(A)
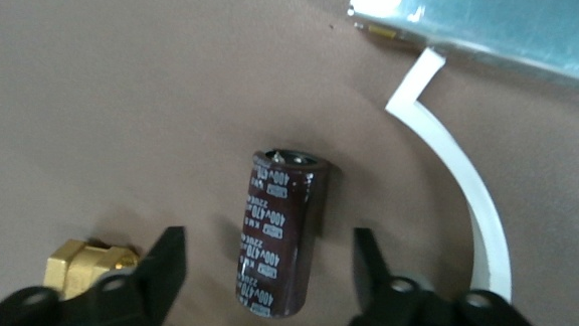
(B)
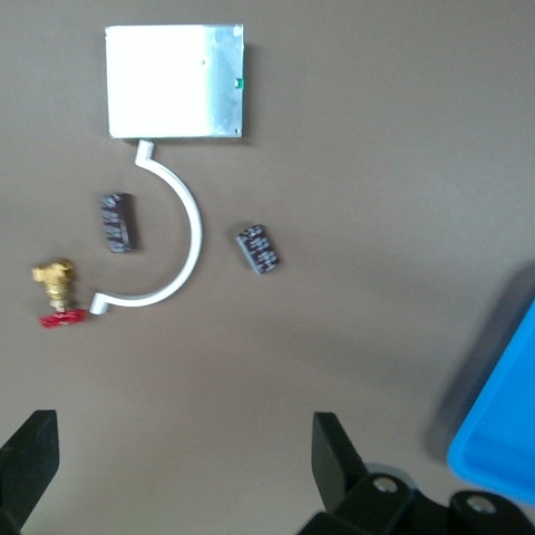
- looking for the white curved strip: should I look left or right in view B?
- Left
